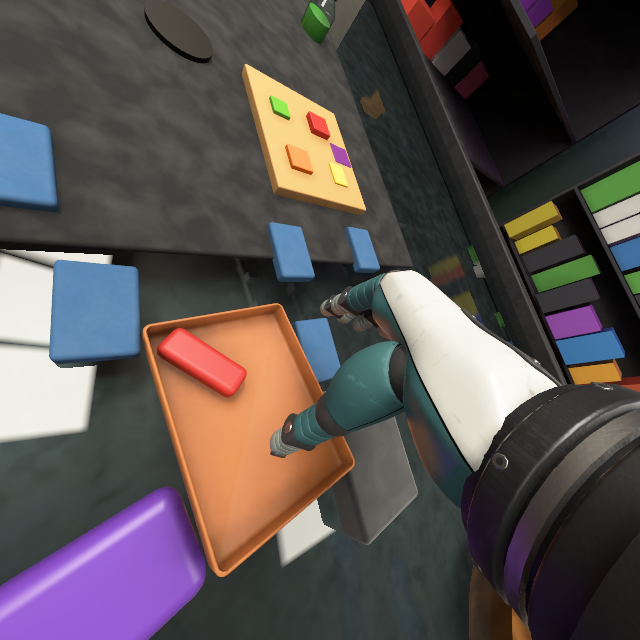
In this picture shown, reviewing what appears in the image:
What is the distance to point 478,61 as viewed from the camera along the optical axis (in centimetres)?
252.6

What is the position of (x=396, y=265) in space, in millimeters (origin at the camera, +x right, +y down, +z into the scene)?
(178, -127, 595)

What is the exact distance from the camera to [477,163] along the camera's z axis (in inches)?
92.85

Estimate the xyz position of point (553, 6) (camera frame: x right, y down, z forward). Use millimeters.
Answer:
(2073, -2783, 2277)

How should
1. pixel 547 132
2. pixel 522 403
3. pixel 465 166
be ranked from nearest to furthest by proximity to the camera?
pixel 522 403, pixel 465 166, pixel 547 132

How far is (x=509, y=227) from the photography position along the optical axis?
8.410 feet

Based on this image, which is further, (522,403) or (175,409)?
(175,409)

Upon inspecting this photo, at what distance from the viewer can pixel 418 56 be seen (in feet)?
4.160

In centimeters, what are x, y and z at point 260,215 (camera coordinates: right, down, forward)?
(-9.2, -16.2, 39.7)

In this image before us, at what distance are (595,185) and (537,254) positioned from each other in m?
0.642

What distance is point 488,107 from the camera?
114.19 inches

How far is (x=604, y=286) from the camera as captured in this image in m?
2.412

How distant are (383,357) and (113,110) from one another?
43.9cm

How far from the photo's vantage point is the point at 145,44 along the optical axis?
1.205ft

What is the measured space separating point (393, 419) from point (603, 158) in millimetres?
4080

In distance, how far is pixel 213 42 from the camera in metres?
0.454

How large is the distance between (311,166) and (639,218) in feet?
9.954

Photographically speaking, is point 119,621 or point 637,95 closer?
point 119,621

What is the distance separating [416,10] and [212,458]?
10.544ft

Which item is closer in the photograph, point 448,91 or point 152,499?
point 152,499

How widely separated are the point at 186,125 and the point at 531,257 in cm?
321.7

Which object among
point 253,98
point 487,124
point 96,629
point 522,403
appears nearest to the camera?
point 522,403

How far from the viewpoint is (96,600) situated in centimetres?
17.5
